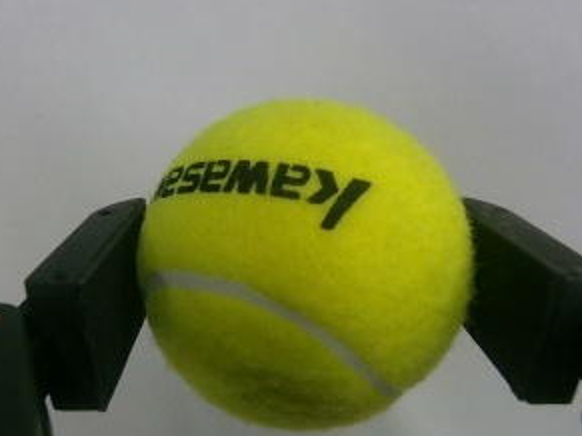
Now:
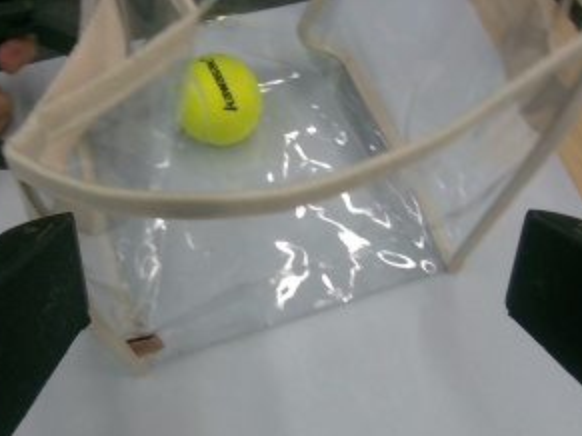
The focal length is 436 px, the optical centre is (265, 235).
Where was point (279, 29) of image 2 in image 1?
out of view
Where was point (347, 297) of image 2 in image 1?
out of view
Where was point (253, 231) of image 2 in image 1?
out of view
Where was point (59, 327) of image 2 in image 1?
on the gripper
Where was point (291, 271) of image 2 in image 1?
out of view
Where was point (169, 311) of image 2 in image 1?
out of view
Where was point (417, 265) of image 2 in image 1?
out of view
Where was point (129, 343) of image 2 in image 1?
out of view
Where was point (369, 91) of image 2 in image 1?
out of view
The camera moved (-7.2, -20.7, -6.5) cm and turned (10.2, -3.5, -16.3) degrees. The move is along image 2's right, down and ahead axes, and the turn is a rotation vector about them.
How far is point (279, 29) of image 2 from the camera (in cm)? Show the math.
In image 1: out of view, so can't triangulate
Depth by eye ≈ 40.5 cm
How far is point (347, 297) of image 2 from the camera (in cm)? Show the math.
In image 1: out of view, so can't triangulate
Depth by eye ≈ 32.3 cm
